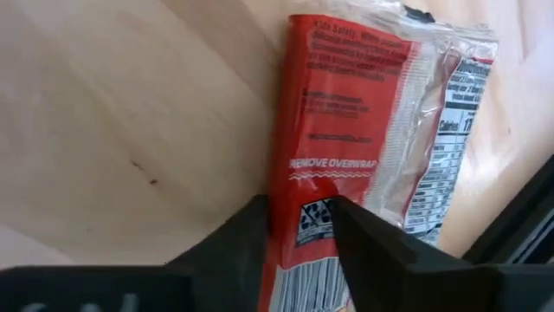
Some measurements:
Input: Pixel (526, 143) and pixel (301, 29): distance, in centimeters? Round it. Answer in JSON.
Output: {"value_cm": 17}
Input: Give me the depth of pixel (160, 218). Measure in centimeters. Round it. Answer in JSON.
Output: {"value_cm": 9}
Input: Need depth of pixel (233, 161) from the camera. Measure in centimeters. Round it. Answer in JSON.
Output: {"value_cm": 9}
Input: Where along the depth axis is pixel (429, 248), counting from the camera, in centimeters? Round it. Answer in JSON.
Output: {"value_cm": 7}
Input: Say the depth of pixel (320, 79). Measure in centimeters. Round it. Answer in JSON.
Output: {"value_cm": 8}
Input: What's the straight distance from pixel (429, 248) over to pixel (160, 218), in centimeters? Round it. Answer in JSON.
Output: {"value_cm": 8}
Input: How far away from the viewer does pixel (301, 29) sit, in centimeters? Round it. Answer in JSON.
Output: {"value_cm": 8}
Input: How much distance separates the camera from pixel (164, 135), in centimeters? Round it. Answer in JSON.
Output: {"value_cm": 8}
